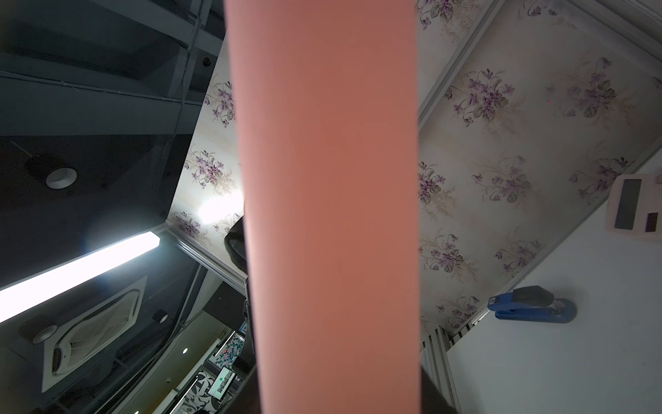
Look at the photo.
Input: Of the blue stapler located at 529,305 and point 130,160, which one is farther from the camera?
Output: point 130,160
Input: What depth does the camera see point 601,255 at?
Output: 40.7 centimetres
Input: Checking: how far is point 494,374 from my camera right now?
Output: 46.3 centimetres
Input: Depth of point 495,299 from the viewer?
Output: 51.3 centimetres
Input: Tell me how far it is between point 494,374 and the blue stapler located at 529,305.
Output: 15.0 centimetres
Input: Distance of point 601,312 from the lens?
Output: 36.4 centimetres
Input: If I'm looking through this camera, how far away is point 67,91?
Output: 153.1 centimetres
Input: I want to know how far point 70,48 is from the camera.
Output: 178.4 centimetres
